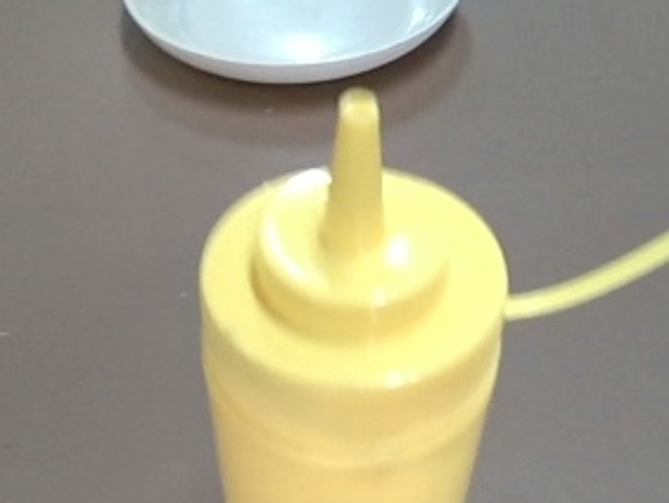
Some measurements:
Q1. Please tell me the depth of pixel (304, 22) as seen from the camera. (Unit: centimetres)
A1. 53.3 cm

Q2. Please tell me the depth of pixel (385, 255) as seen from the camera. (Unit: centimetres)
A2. 16.7 cm

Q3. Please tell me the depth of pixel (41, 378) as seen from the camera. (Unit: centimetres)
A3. 36.1 cm

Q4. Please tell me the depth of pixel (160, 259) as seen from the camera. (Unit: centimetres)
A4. 40.8 cm

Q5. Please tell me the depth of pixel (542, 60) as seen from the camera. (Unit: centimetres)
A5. 51.3 cm

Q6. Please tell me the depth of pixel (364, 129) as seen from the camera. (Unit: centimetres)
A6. 16.2 cm

